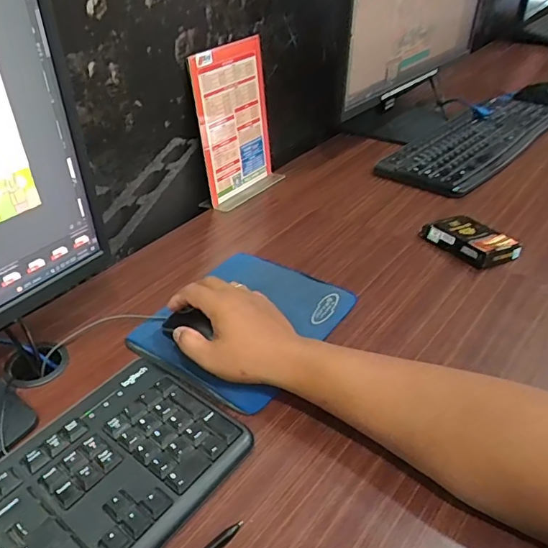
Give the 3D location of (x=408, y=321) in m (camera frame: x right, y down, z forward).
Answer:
(0.145, 0.054, 0.546)

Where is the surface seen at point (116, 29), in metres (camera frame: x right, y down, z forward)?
(-0.179, -0.272, 0.552)

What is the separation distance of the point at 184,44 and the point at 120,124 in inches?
5.37

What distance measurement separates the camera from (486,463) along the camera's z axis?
13.39 inches

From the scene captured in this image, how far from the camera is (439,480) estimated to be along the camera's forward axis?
1.194 ft

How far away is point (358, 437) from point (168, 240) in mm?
389

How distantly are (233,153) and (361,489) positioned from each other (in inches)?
21.21

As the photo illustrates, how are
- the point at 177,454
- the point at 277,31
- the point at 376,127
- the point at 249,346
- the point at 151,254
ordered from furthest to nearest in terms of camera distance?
the point at 376,127 → the point at 277,31 → the point at 151,254 → the point at 249,346 → the point at 177,454

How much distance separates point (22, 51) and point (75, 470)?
1.084ft

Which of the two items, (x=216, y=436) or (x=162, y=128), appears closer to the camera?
(x=216, y=436)

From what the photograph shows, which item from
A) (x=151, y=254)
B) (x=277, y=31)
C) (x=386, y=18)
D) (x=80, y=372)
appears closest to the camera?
(x=80, y=372)

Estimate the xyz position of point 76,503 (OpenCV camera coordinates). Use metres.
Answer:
(-0.148, 0.172, 0.335)

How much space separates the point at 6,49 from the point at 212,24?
1.193 feet

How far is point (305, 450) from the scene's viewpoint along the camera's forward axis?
1.338 ft

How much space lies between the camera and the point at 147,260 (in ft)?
2.066

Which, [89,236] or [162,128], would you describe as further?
[162,128]

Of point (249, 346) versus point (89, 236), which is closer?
point (249, 346)

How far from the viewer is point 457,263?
617 millimetres

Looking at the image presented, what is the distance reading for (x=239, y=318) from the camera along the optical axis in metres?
0.437

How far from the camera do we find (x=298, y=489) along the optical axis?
375 mm

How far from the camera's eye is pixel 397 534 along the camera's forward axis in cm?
35.1

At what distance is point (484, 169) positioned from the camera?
85.8 cm

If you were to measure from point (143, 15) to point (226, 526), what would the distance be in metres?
0.551
